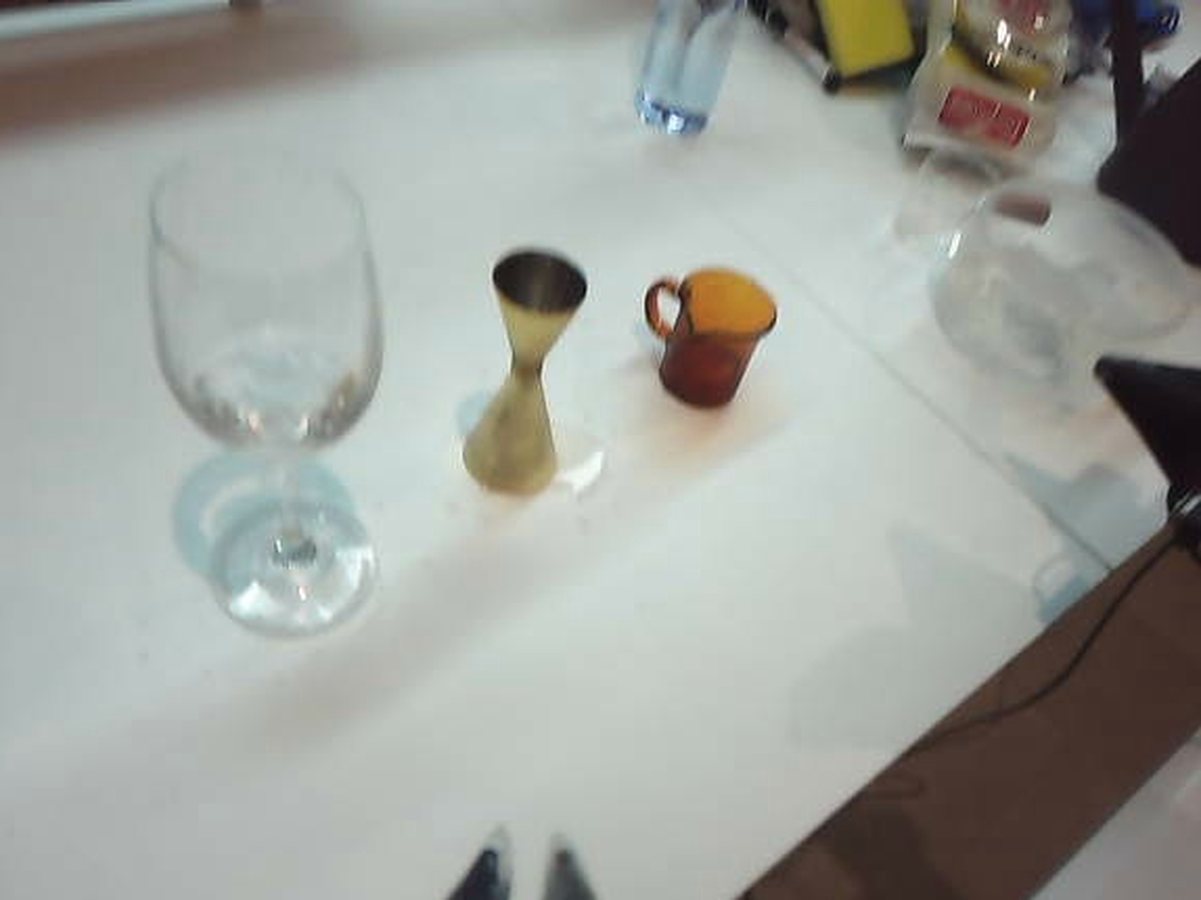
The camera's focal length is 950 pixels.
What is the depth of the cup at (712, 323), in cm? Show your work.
True size ≈ 7.8 cm
Edge pixels: (702, 270), (728, 401)
Size in pixels = √((728 - 702)² + (401 - 270)²) = 134 px
Depth = focal length · true size / size in pixels = 950 · 7.8 / 134 = 55.3 cm
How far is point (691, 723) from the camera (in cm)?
45.0
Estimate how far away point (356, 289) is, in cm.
31.9
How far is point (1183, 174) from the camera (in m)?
0.763
